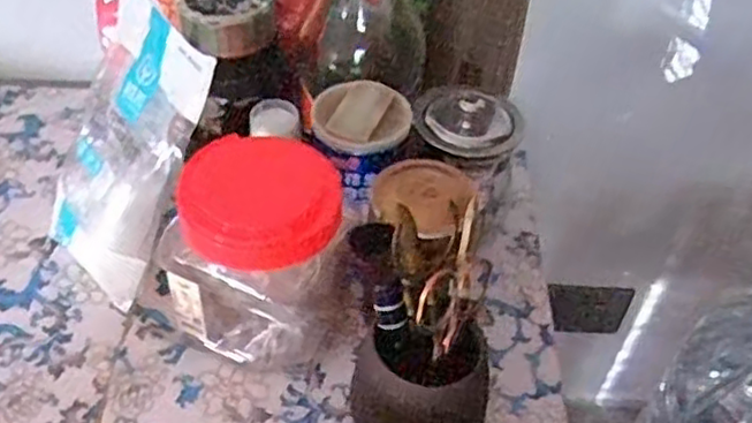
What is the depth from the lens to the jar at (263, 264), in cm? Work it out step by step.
Edge pixels: (254, 137), (254, 366)
True size parallel to the image plane ~ 14.6 cm
Size in pixels = 366 - 137 = 229 px
Focal length ~ 780 px
Distance = focal length * true size / size in pixels = 780 * 14.6 / 229 = 49.7 cm
